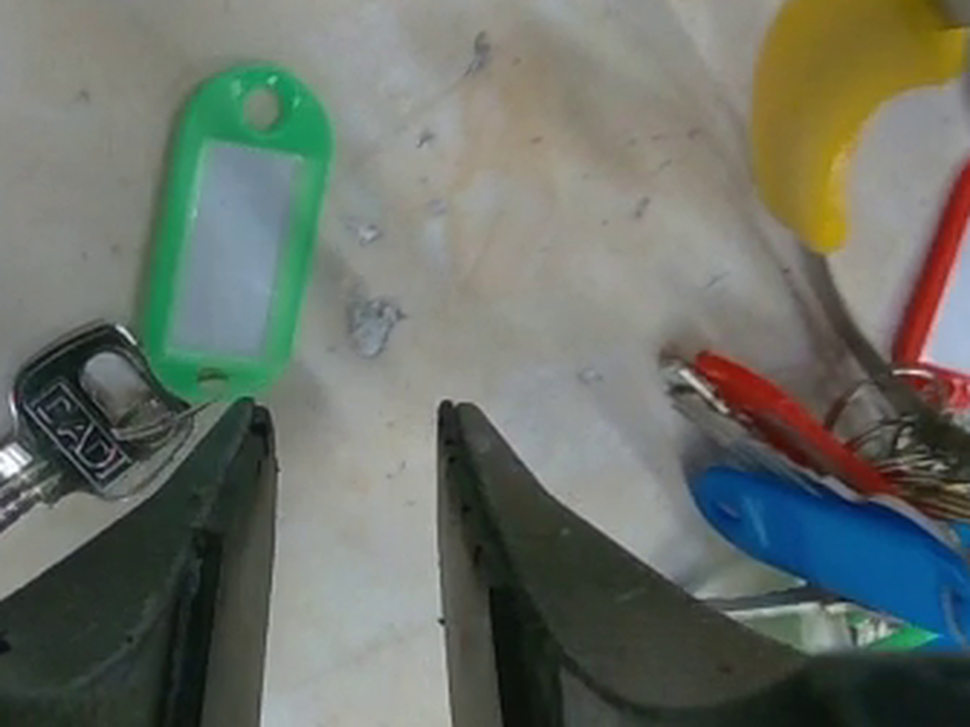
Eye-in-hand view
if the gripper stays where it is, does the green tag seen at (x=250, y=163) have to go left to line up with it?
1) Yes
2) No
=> 2)
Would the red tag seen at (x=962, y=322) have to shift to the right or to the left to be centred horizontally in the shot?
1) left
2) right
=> 1)
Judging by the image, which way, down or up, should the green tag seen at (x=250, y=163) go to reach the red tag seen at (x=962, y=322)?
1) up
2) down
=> 2)
